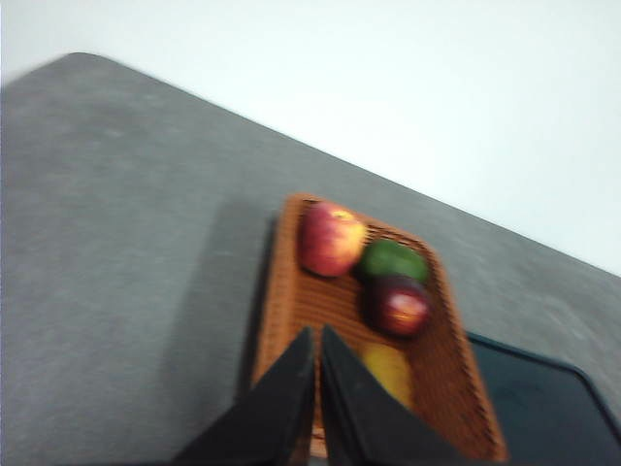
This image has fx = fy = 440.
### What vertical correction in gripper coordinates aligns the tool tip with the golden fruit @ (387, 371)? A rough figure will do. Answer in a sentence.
In the end effector's frame, the vertical correction needed to align with the golden fruit @ (387, 371) is 6 in down.

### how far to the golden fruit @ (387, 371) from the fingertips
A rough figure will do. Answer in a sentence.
The separation between the fingertips and the golden fruit @ (387, 371) measures 9 in.

